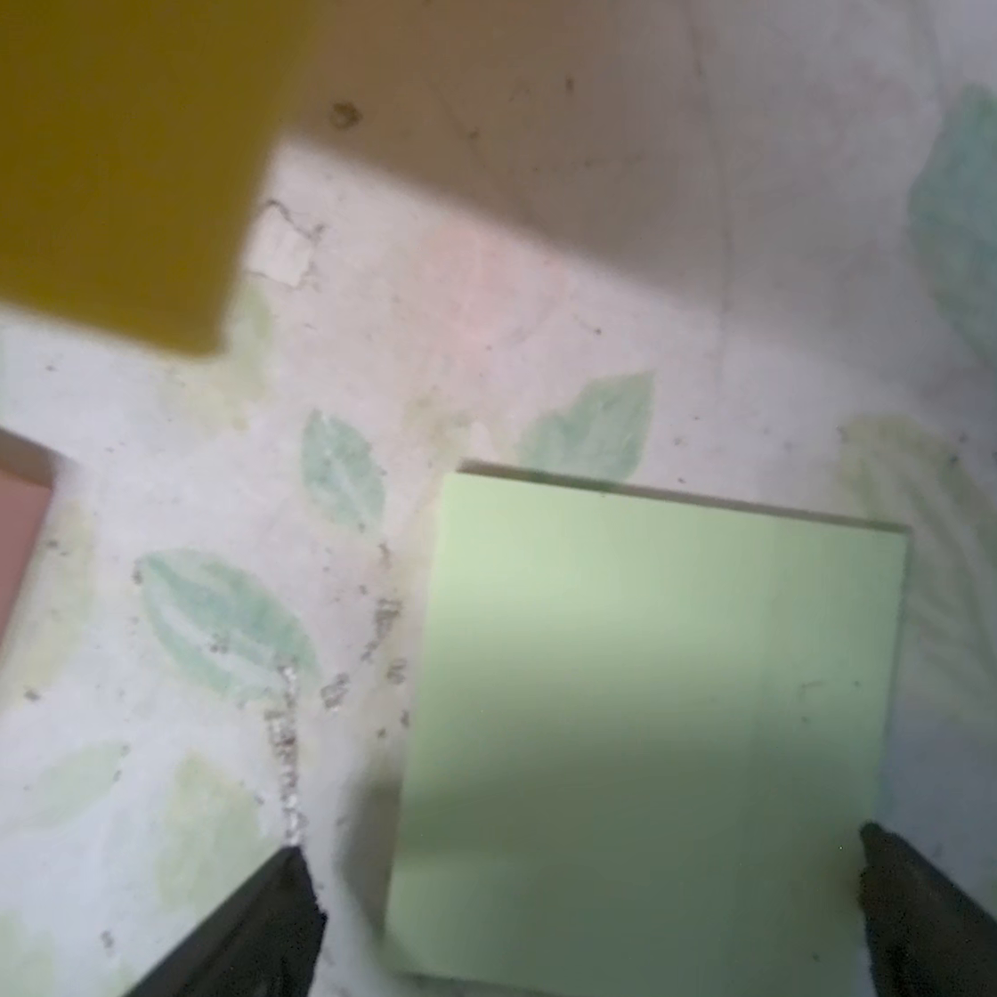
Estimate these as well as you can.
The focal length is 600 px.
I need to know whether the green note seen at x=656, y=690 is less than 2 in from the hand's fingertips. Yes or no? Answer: yes
